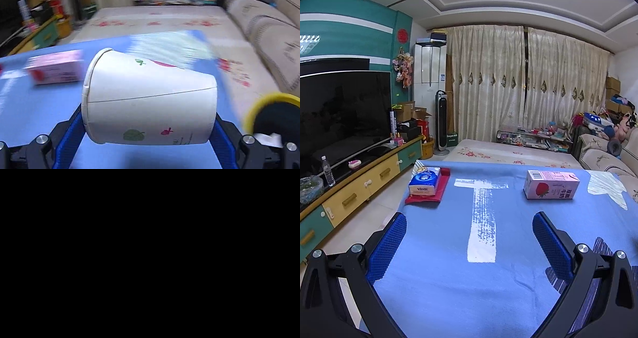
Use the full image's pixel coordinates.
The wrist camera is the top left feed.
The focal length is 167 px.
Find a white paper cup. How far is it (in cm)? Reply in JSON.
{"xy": [149, 99], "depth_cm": 9.6}
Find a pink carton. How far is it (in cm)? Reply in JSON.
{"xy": [57, 69], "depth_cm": 28.4}
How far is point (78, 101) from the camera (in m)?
0.258
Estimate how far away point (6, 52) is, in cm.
121.7
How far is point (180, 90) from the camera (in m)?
0.098
